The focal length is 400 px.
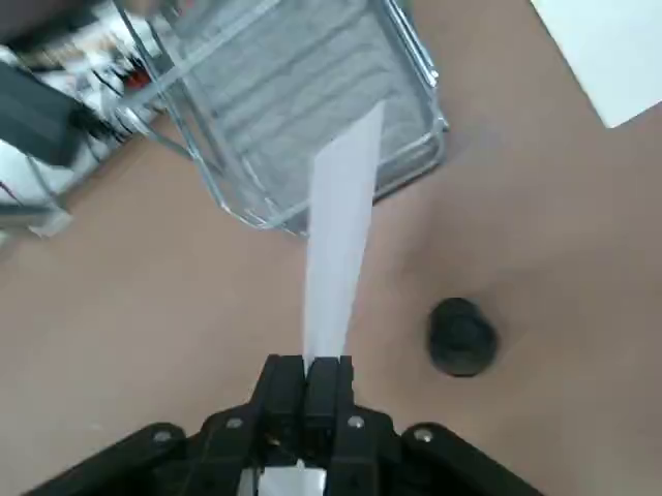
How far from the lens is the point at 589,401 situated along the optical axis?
0.573 m

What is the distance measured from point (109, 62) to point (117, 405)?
24.94 inches

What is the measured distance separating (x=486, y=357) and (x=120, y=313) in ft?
2.089

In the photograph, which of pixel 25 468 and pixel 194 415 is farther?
pixel 25 468

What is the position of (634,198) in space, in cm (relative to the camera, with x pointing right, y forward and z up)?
(40.5, 53.4, 7.2)

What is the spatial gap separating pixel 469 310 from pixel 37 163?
2.695ft

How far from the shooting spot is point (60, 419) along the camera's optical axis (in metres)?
0.798

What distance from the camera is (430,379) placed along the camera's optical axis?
24.46 inches

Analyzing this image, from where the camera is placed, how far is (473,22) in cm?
55.7

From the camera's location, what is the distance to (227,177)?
50.7 centimetres

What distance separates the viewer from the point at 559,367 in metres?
0.578

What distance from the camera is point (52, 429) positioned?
0.805 meters

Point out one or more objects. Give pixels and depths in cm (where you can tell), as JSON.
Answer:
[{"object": "file organizer", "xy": [299, 94], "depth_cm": 46.6}, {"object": "dark mesh cup", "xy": [459, 334]}]

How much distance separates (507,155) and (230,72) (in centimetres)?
38.8

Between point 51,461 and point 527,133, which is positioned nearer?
point 527,133

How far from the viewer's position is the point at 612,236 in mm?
545

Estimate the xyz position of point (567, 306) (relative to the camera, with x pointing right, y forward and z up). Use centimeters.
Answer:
(33.2, 56.7, -7.7)

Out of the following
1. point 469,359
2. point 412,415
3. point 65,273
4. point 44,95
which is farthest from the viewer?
point 65,273
